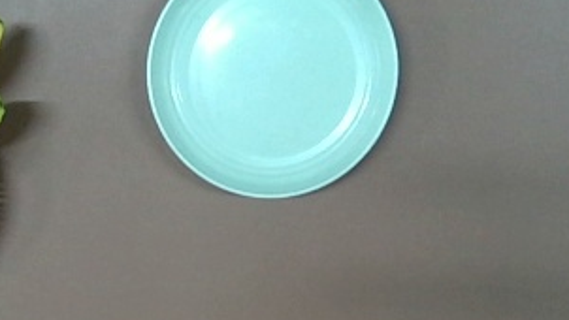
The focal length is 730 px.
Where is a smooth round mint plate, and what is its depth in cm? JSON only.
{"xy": [276, 49], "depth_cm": 59.3}
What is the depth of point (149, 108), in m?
0.617
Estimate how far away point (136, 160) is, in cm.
62.9
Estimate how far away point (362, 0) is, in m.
0.567
